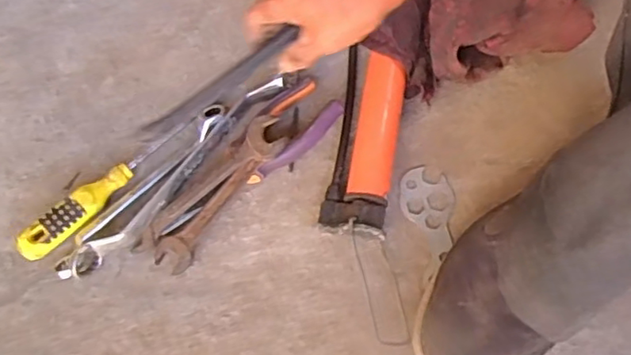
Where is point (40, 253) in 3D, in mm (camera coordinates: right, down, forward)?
(-220, 61, 474)

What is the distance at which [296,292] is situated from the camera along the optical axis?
18.96 inches

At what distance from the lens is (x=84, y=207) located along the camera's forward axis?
0.48 m

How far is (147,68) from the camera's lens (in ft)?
1.82

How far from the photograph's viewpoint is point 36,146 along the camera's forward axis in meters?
0.53

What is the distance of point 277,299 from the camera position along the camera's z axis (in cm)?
48.0

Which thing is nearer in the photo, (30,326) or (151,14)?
(30,326)

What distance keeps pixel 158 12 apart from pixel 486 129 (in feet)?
1.07

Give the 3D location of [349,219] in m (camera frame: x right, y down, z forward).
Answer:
(0.027, 0.032, 0.461)

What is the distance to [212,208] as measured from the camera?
0.49m

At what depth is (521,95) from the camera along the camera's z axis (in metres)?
0.52

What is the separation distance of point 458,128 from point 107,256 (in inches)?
12.45

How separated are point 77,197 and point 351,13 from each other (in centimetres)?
26.3

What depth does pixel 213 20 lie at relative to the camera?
566 millimetres

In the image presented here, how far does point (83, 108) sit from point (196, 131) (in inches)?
4.35

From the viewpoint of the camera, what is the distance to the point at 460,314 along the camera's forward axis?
427 mm

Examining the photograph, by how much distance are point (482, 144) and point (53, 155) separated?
0.38m

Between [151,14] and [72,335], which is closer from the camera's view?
[72,335]

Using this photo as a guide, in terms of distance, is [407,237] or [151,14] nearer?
[407,237]

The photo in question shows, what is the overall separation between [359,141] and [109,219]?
0.707ft

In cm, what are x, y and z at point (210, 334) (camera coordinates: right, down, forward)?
(-8.4, 12.5, 47.2)
